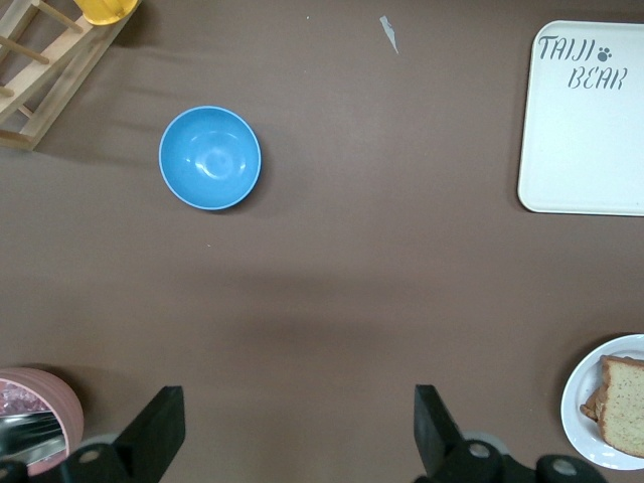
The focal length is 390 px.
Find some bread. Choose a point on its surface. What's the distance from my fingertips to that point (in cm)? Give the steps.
Where the fingertips would meet: pixel (300, 393), depth ≈ 16.4 cm
Bread: pixel (616, 405), depth ≈ 56.4 cm
Forward = object depth - fingertip depth = 56.4 - 16.4 = 40.0 cm
Right of the fingertips ≈ 43.5 cm
Down from the fingertips ≈ 17.0 cm
Distance = √(forward² + right² + down²) = √(40.0² + 43.5² + 17.0²) = 61.5 cm
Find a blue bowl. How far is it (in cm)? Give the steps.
Position in the image: (208, 150)
Opposite edges: (209, 106), (209, 209)
Span in pixels = 209 - 106 = 103 px
Physical span ≈ 13.7 cm
Depth = focal length × physical span / span in pixels = 390 × 13.7 / 103 = 51.9 cm
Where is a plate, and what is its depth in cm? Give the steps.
Position in the image: (582, 160)
Opposite edges: (580, 213), (587, 22)
Span in pixels = √((587 - 580)² + (213 - 22)²) = 191 px
Physical span ≈ 26.3 cm
Depth = focal length × physical span / span in pixels = 390 × 26.3 / 191 = 53.7 cm
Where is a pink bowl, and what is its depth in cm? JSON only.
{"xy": [50, 387], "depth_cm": 53.6}
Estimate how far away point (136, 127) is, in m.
0.552
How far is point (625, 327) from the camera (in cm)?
60.2
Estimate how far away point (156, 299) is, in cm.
58.8
